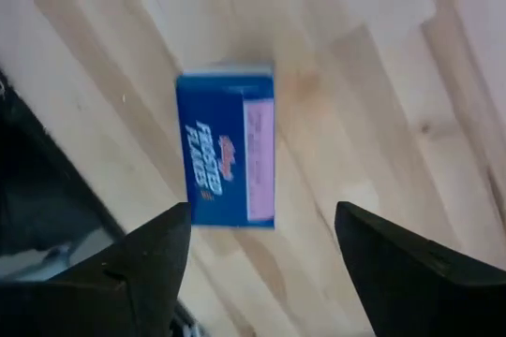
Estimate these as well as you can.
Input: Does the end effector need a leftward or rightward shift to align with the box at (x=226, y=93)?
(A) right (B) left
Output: (B)
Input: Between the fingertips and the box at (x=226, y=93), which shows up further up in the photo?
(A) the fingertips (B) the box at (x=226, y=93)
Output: (B)
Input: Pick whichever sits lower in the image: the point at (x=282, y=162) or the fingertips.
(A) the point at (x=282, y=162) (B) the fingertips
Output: (B)
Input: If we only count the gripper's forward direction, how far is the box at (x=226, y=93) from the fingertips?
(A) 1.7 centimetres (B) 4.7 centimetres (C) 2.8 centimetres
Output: (C)
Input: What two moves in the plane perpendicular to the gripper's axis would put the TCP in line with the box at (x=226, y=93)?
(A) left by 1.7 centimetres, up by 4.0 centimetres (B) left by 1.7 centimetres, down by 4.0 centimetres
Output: (A)
